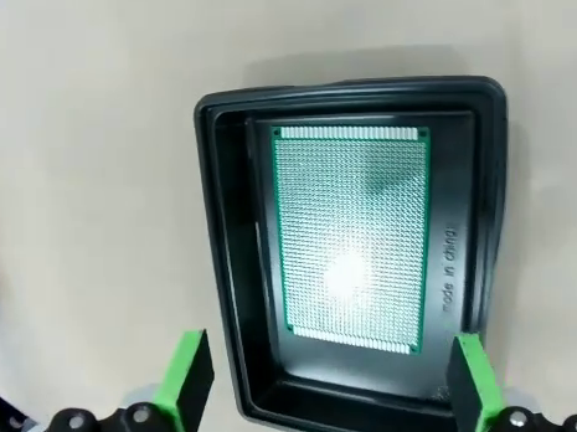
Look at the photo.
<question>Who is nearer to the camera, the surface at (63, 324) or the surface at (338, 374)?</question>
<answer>The surface at (338, 374)</answer>
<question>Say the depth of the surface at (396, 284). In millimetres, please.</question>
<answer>220 mm</answer>
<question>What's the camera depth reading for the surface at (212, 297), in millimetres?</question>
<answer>279 mm</answer>
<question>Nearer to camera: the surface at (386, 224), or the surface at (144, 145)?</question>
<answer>The surface at (386, 224)</answer>
